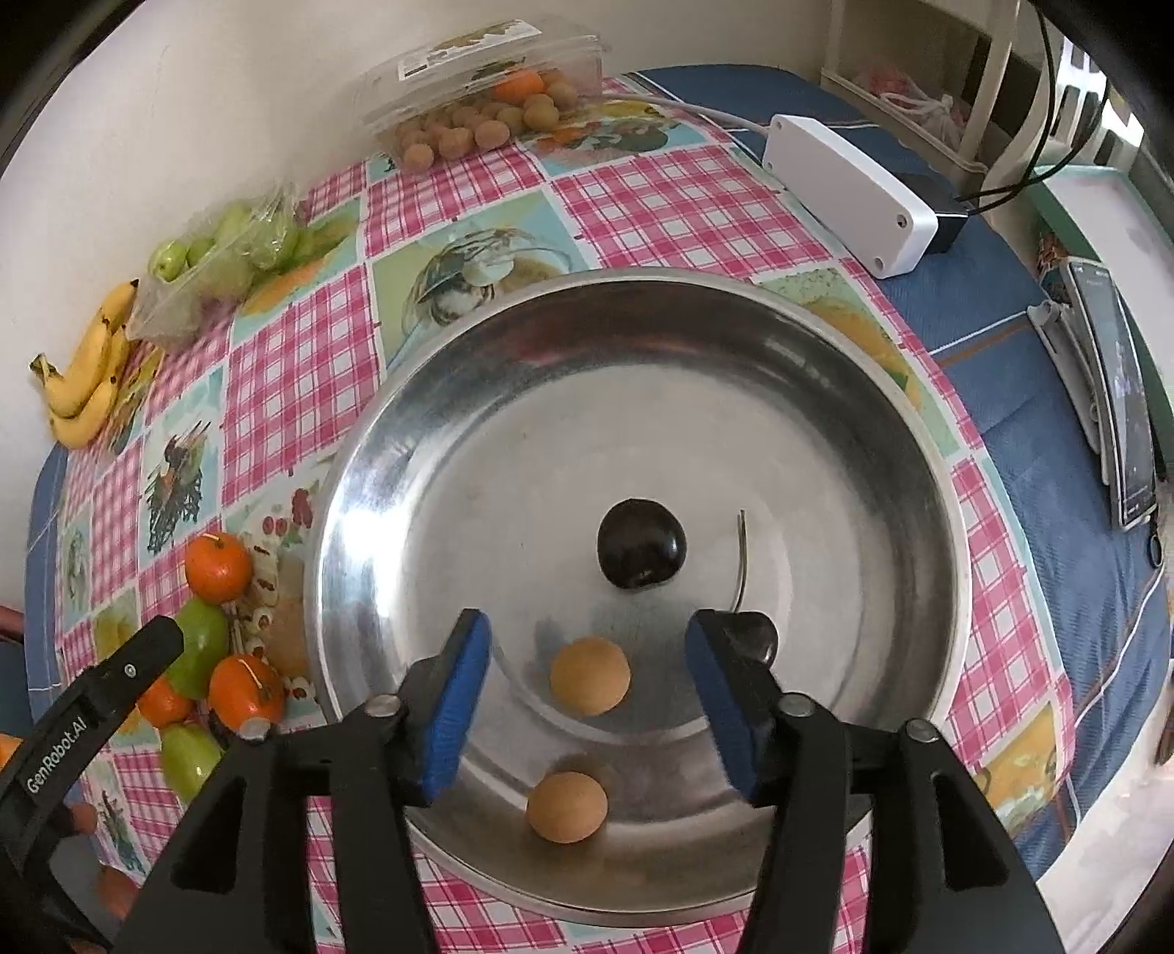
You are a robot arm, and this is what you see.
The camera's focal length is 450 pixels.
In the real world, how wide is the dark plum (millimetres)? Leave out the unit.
28
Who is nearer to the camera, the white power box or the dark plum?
dark plum
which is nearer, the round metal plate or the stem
stem
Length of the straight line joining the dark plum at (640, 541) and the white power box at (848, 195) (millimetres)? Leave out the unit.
215
